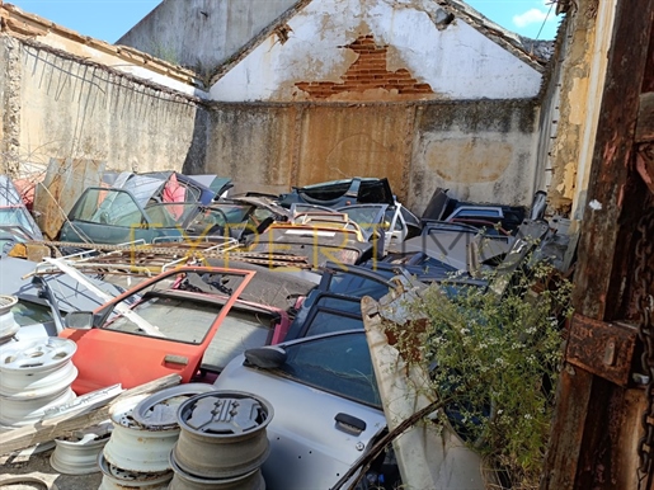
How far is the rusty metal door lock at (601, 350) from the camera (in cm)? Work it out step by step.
Edge pixels: (567, 341), (633, 356)
Physical span ≈ 16.4 cm
Apparent span = sqrt((633 - 567)^2 + (356 - 341)^2) = 68 px
Focal length ≈ 470 px
Distance from the camera = focal length * physical span / apparent span = 470 * 16.4 / 68 = 113.4 cm
